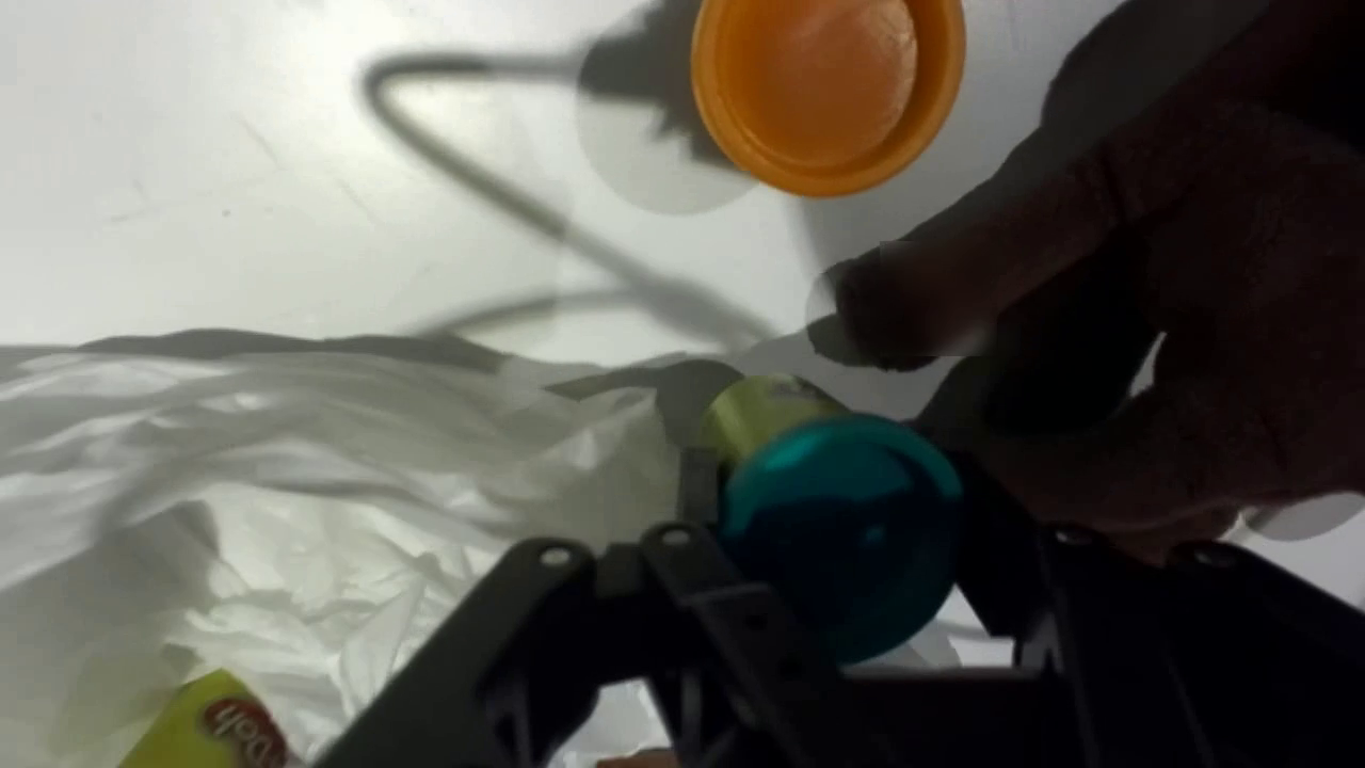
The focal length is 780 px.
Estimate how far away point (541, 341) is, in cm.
22.1
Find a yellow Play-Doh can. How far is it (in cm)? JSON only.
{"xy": [208, 731], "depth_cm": 22.0}
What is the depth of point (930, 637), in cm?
27.5
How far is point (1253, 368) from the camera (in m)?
0.166
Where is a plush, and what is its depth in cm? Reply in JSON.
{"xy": [1225, 319], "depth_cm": 17.0}
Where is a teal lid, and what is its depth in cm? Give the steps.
Position in the image: (847, 533)
Opposite edges: (770, 443), (941, 606)
Span in pixels = sqrt((941 - 770)^2 + (606 - 443)^2) = 236 px
Physical span ≈ 4.7 cm
Depth = focal length * physical span / span in pixels = 780 * 4.7 / 236 = 15.5 cm
